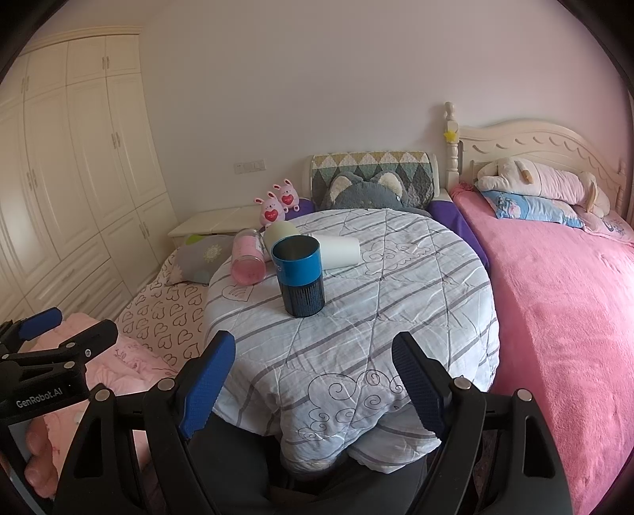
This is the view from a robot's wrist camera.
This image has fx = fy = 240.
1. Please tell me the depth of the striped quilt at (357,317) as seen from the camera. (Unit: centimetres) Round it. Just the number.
35
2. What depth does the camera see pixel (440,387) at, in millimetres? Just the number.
71
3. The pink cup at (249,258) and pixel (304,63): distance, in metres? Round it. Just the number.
1.38
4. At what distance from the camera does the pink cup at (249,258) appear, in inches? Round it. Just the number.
17
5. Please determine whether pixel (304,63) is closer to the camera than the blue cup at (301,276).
No
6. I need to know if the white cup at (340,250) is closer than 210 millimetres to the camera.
No
